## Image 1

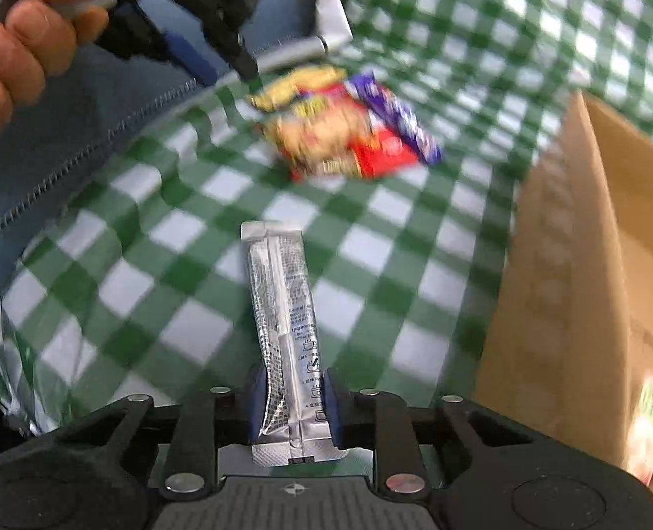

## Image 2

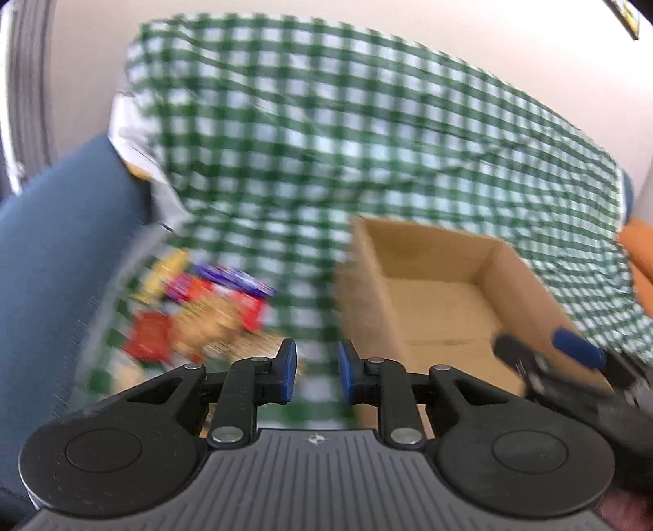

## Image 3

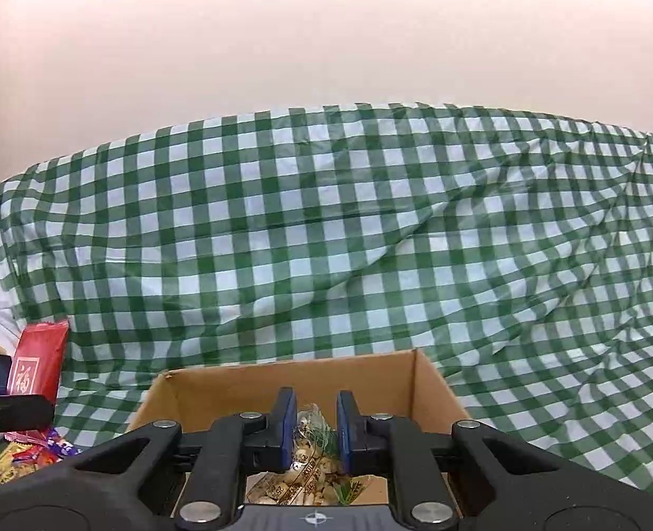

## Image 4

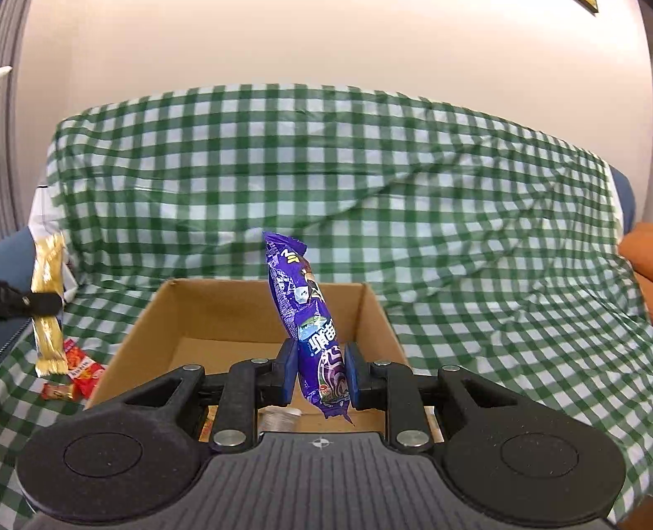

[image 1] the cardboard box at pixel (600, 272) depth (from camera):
0.126 m.
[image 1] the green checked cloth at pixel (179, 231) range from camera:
0.253 m.
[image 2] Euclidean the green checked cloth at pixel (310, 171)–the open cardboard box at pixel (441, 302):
0.349 m.
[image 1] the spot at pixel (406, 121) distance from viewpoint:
0.348 m.
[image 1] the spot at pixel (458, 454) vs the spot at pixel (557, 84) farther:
The spot at pixel (557, 84).
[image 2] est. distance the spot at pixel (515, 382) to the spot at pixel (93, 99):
1.147 m.
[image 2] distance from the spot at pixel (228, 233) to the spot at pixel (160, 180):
0.159 m.
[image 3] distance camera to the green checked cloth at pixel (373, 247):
0.640 m.
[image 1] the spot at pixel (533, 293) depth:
0.199 m.
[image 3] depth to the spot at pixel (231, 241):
0.638 m.
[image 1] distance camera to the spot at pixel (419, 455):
0.064 m.
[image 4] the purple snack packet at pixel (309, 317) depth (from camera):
0.148 m.
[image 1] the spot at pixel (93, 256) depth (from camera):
0.207 m.
